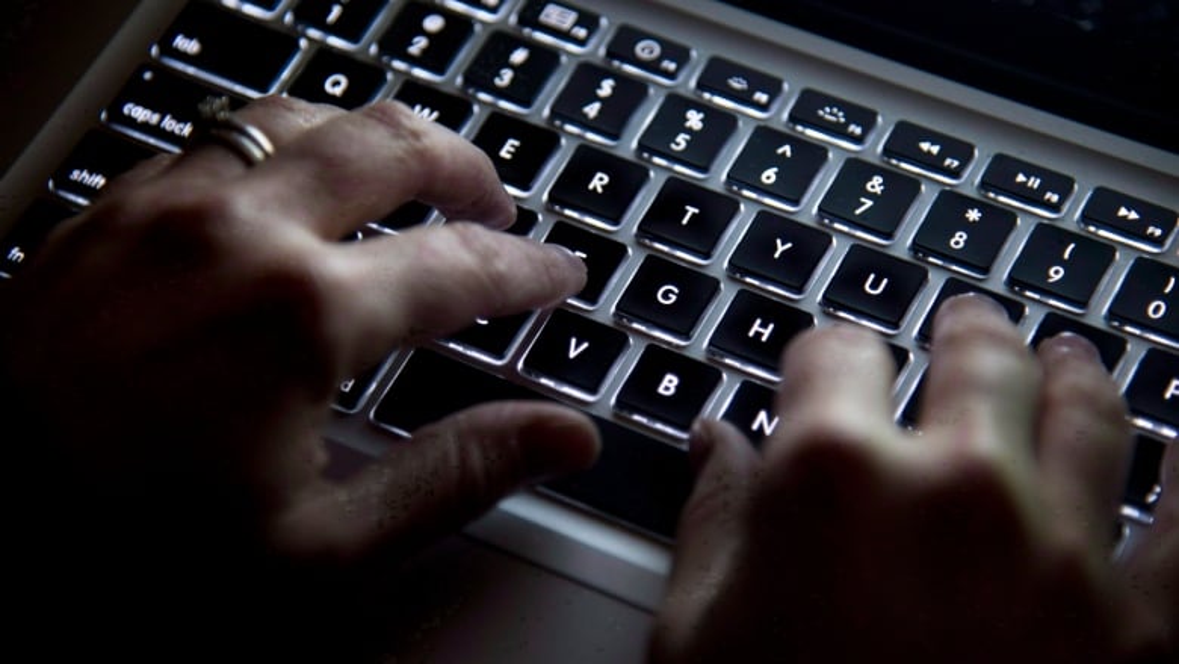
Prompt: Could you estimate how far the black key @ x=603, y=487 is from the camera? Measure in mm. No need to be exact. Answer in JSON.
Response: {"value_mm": 323}

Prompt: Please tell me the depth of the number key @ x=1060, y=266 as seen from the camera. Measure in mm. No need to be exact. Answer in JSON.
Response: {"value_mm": 338}

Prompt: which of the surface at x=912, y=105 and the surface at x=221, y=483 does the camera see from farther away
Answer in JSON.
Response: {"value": "surface at x=912, y=105"}

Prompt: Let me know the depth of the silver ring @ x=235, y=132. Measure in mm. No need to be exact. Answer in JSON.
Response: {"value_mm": 327}

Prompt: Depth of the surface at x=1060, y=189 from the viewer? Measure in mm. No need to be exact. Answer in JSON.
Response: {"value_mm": 347}

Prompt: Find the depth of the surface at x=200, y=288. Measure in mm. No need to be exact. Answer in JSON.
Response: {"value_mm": 308}

